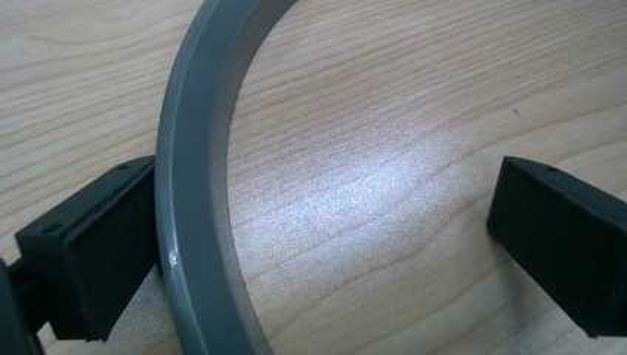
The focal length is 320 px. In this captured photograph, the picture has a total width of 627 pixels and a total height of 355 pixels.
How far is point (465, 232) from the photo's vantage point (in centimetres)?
9.6

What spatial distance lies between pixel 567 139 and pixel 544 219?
2.30 inches

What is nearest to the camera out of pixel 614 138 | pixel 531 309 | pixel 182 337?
pixel 182 337

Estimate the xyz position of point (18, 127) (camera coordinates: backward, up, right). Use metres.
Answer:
(-0.106, 0.017, -0.098)

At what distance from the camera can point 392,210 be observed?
0.323 ft

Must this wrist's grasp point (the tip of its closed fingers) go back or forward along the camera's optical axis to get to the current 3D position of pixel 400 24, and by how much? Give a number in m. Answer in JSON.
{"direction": "forward", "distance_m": 0.020}

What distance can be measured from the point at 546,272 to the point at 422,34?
0.10m

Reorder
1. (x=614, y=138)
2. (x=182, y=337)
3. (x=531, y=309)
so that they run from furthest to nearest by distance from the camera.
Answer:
(x=614, y=138) → (x=531, y=309) → (x=182, y=337)

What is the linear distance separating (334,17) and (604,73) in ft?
0.34

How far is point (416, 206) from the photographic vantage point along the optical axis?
99 millimetres

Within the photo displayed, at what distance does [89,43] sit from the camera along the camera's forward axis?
121 millimetres

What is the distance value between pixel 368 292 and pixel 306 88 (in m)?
0.07

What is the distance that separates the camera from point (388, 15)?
12.9cm

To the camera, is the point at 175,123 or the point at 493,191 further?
the point at 493,191

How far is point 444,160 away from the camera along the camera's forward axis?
105mm

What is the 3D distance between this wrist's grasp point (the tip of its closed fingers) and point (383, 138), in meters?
0.02

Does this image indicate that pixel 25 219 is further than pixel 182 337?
Yes

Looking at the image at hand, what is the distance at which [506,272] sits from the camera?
92 mm

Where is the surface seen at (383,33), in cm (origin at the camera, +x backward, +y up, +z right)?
(-12.6, 5.7, 2.8)

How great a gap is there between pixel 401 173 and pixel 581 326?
5.6 centimetres

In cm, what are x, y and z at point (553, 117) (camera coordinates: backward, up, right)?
(-11.3, 2.1, 8.5)

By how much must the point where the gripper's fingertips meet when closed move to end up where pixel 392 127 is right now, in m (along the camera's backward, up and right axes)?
(-0.002, 0.012, 0.022)

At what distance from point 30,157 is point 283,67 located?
88mm

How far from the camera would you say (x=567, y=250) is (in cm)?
6.5

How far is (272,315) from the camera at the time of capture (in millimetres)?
86

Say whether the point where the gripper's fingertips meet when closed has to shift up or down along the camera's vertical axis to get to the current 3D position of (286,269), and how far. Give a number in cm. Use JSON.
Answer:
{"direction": "down", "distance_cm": 3.1}

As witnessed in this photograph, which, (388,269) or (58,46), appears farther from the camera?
(58,46)
